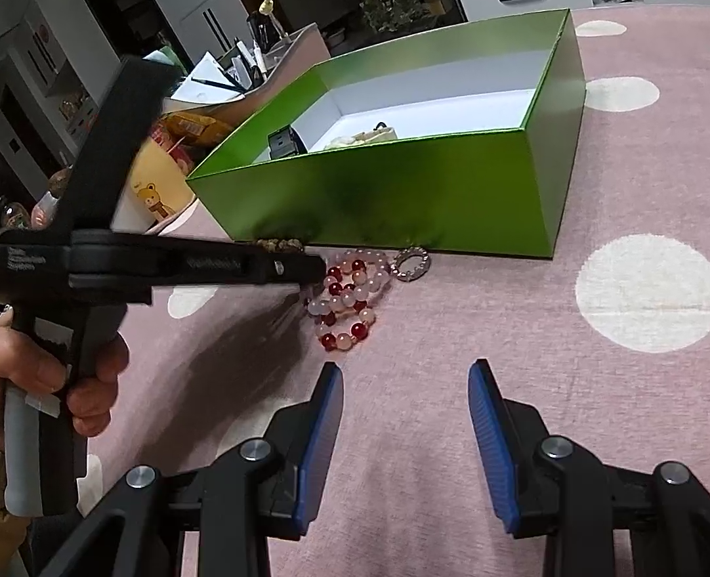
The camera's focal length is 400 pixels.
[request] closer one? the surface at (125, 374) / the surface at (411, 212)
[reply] the surface at (411, 212)
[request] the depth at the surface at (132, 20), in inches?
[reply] ~118.0 in
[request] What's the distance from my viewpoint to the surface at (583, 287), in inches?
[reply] ~6.4 in
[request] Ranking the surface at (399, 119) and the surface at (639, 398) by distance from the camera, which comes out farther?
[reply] the surface at (399, 119)
